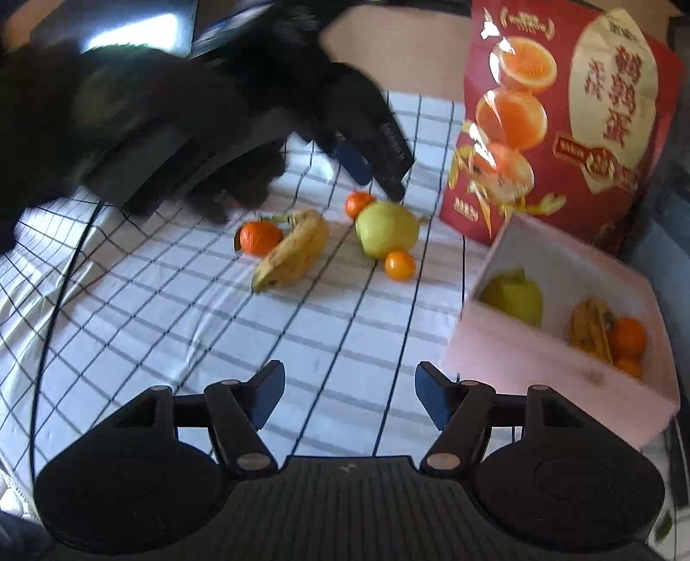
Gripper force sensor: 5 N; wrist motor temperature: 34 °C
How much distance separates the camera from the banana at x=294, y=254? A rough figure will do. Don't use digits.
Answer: twenty-nine centimetres
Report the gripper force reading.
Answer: The gripper force reading is 5 N.
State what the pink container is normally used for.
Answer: Holding or storing things
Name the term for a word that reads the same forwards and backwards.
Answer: A word that reads the same in both directions is called a palindrome.
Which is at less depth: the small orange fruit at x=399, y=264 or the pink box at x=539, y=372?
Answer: the pink box
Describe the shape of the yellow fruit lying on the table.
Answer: Long and slightly curved
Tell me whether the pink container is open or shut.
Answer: Open
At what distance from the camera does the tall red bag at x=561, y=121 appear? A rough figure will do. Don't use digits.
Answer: twenty-five centimetres
